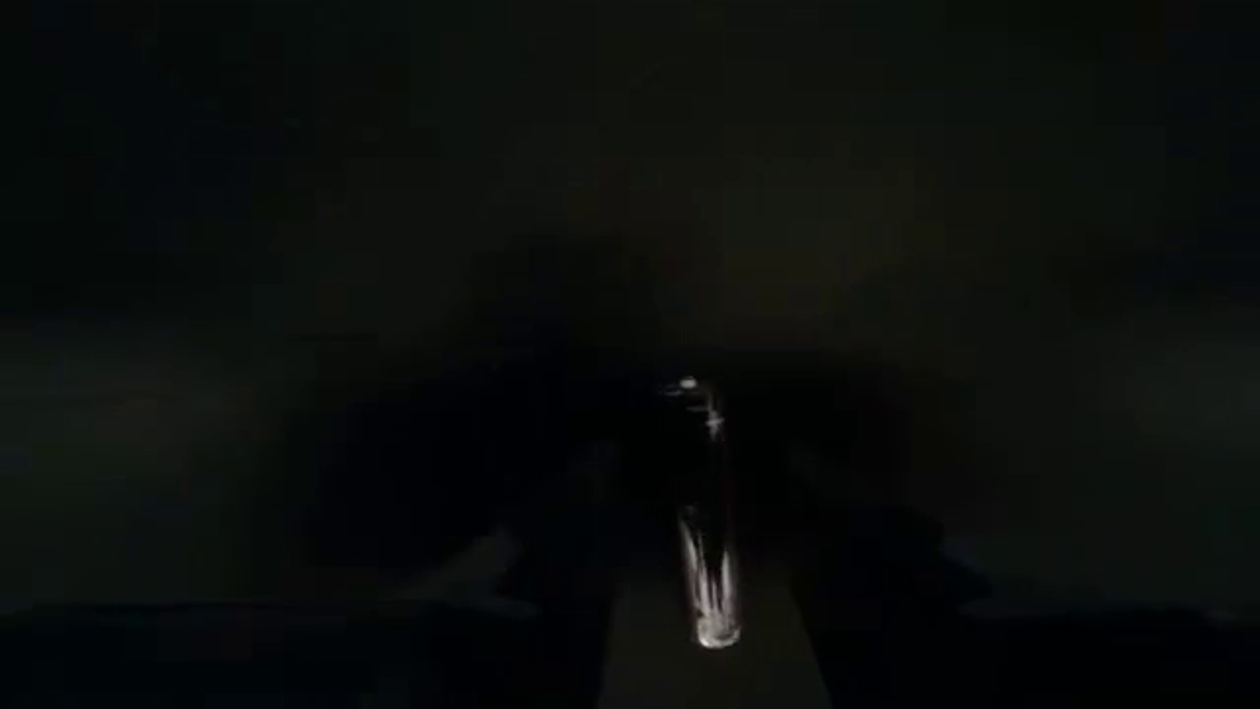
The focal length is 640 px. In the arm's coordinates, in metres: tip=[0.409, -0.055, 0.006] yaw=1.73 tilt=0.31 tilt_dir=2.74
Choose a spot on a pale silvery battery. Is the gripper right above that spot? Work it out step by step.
Pale silvery battery: at (711, 572)
Where the gripper would land: (693, 472)
Error right in the image ≈ 0.002 m
Error up in the image ≈ -0.017 m
Image right, in the arm's axes = (cos(yaw), sin(yaw)) = (cos(1.73), sin(1.73)) = (-0.159, 0.987)
Image up, in the arm's axes = (-sin(yaw), cos(yaw)) = (-0.987, -0.159)
Move = error right · image right + error up · image up = 0.002 · (-0.159, 0.987) + (-0.017) · (-0.987, -0.159) = (0.016, 0.005) m
Target = tip + move = (0.409, -0.055) + (0.016, 0.005) = (0.425, -0.050) m
Distance to move = √(0.016² + 0.005²) = 0.017 m
Lined up (within 0.02 m)? 0.017 < 0.02, so yes
